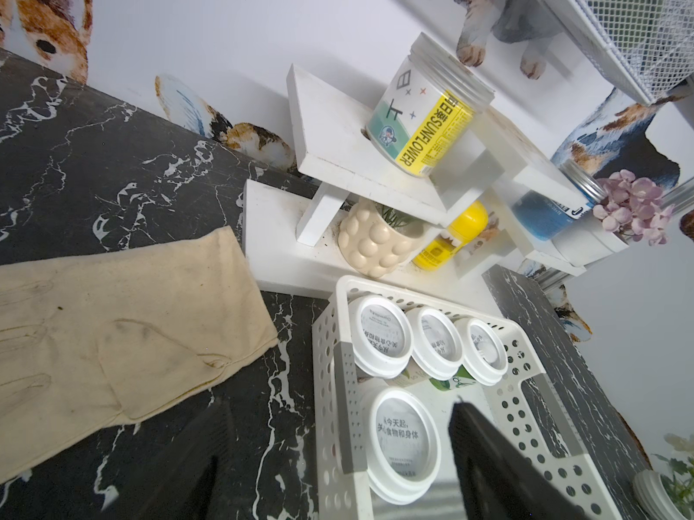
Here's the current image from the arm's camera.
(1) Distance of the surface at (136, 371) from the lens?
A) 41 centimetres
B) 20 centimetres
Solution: B
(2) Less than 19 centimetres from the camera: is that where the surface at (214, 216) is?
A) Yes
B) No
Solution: B
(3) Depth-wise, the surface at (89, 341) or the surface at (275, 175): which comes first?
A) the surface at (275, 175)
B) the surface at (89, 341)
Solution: B
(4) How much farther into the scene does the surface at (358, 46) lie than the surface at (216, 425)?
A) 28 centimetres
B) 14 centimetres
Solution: A
